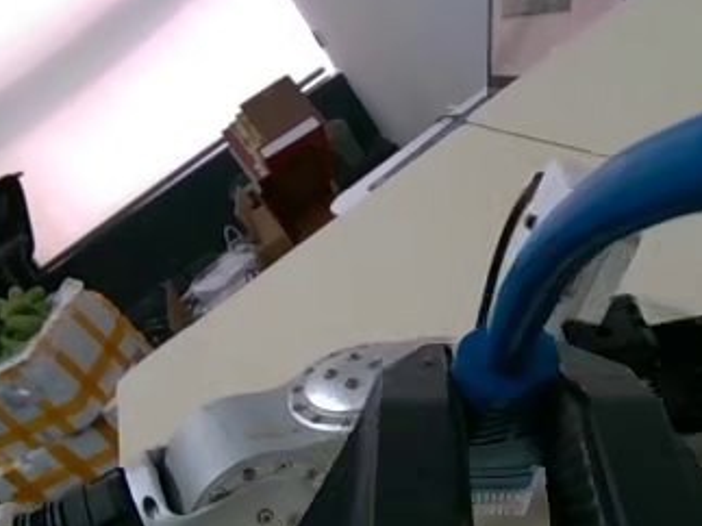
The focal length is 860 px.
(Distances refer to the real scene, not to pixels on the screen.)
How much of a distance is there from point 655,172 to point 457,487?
2.9 centimetres

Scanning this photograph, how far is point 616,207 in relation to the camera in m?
0.06

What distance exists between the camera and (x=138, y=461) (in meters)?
0.30

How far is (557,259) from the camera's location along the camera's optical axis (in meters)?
0.07

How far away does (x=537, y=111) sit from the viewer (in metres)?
0.71

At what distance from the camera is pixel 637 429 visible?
0.07m

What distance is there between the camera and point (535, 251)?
0.07 m

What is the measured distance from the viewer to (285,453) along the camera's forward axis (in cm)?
27.2

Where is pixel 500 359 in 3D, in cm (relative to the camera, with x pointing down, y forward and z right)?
(0.9, 8.1, 1.4)

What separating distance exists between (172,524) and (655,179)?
24.2 centimetres

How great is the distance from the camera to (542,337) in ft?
0.28

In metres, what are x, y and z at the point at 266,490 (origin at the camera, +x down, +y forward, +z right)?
(0.072, 0.271, -0.026)

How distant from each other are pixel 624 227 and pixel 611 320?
254 millimetres

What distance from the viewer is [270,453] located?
0.888 ft

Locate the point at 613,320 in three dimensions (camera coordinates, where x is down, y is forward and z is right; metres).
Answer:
(0.021, 0.303, 0.094)
